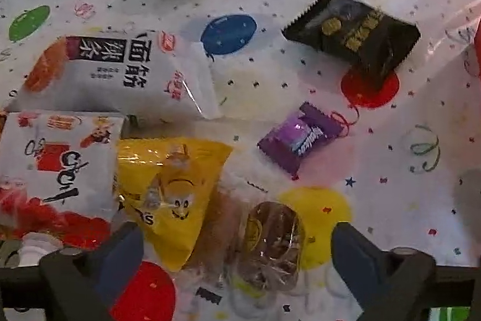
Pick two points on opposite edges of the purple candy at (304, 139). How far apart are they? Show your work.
Real span ≈ 2.5 cm
Endpoints: (286, 119), (315, 151)
Span in pixels = √((315 − 286)² + (151 − 119)²) = 43 px
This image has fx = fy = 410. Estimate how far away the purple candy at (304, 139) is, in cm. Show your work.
Depth = focal length × real span ÷ span in pixels = 410 × 2.5 ÷ 43 = 23.8 cm
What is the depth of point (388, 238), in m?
0.18
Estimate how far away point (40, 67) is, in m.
0.23
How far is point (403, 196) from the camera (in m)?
0.20
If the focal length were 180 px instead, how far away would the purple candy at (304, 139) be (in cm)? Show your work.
Depth = focal length × real span ÷ span in pixels = 180 × 2.5 ÷ 43 = 10.5 cm
